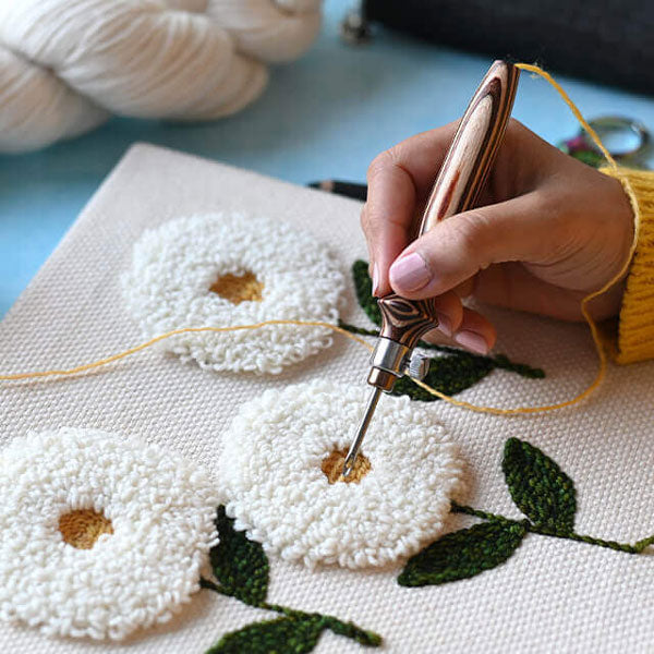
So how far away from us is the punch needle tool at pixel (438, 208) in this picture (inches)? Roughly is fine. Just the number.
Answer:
17
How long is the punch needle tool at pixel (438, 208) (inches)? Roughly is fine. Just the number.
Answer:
6
